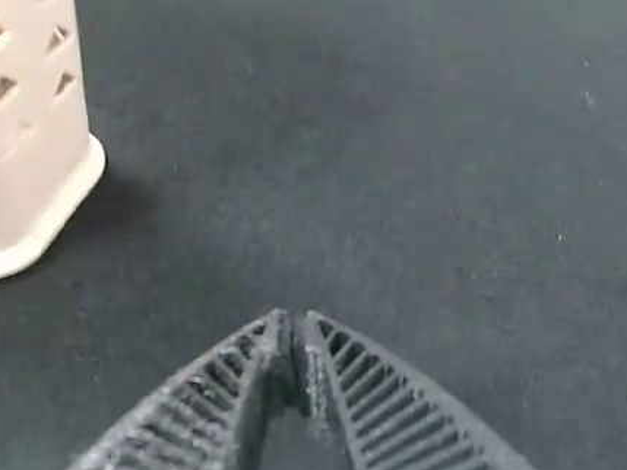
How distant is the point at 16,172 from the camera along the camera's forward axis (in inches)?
7.88

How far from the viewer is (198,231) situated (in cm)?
23.0

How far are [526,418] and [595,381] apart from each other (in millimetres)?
28

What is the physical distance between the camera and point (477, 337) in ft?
0.71

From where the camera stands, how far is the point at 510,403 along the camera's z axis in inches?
8.05

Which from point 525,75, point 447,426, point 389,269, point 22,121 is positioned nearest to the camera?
point 447,426

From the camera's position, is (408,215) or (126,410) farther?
(408,215)

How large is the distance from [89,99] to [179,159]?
4.6 cm

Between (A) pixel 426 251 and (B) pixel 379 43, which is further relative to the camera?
(B) pixel 379 43

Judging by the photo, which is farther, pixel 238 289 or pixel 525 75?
pixel 525 75

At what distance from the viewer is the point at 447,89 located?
11.18 inches

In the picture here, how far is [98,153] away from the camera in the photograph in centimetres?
23.9

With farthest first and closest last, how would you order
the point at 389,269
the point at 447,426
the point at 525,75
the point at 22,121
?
1. the point at 525,75
2. the point at 389,269
3. the point at 22,121
4. the point at 447,426

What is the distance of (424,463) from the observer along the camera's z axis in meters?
0.09

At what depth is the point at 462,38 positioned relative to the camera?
0.30 m

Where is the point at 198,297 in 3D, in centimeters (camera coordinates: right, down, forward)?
(-3.7, 2.0, 21.6)

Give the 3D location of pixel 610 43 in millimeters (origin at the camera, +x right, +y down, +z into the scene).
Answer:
(142, -92, 313)

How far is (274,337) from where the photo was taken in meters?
0.13

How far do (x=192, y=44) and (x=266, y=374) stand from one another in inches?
7.89

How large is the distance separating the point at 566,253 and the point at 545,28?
0.430 feet

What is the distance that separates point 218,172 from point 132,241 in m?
0.04

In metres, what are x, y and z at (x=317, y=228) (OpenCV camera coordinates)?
(0.002, -0.002, 0.236)

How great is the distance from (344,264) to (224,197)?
50 millimetres
